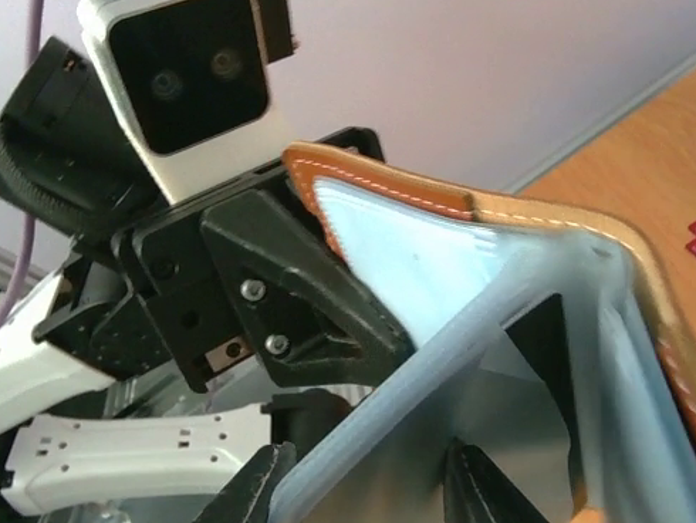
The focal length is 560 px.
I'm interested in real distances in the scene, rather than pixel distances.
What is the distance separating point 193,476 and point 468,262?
382mm

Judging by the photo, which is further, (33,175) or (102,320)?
(102,320)

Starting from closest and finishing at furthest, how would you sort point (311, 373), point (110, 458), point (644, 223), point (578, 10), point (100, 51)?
point (100, 51) → point (311, 373) → point (110, 458) → point (644, 223) → point (578, 10)

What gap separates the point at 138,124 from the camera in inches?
6.19

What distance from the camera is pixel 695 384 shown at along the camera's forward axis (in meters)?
0.072

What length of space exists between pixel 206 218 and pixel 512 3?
20.31 inches

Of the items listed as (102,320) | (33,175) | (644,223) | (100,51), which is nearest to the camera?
(100,51)

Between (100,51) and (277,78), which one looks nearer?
(100,51)

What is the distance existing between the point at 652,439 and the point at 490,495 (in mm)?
26

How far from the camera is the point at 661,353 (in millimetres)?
77

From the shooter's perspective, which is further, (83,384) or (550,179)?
(550,179)

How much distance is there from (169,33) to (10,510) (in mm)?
412

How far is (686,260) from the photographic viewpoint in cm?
45.2

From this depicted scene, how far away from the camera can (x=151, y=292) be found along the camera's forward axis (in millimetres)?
180

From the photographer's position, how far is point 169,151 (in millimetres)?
166

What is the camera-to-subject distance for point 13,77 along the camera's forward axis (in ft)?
1.752

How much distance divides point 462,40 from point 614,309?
22.11 inches

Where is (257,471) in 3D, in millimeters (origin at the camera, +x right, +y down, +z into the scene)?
(-13, 31, 81)

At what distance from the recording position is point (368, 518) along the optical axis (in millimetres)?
84

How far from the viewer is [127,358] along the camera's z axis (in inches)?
11.63

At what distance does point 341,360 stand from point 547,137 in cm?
59.6

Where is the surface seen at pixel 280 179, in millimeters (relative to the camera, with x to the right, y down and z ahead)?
(-21, -25, 177)

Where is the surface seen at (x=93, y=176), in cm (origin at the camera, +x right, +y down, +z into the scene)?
(-10.2, -3.4, 22.7)
